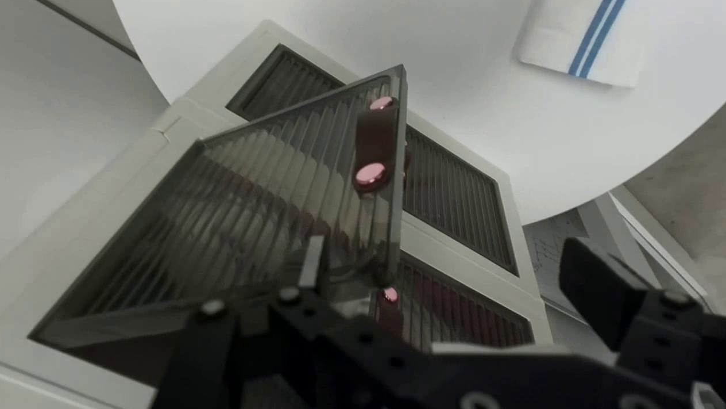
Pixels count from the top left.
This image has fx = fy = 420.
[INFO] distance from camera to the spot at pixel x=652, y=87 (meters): 0.590
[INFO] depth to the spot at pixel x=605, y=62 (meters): 0.548
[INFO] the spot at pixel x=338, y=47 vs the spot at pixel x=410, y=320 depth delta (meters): 0.258
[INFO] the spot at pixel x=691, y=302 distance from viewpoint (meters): 0.115
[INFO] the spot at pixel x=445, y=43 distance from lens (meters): 0.602
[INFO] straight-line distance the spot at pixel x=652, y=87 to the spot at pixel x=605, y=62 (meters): 0.101
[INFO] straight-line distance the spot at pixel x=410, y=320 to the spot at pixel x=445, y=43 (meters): 0.410
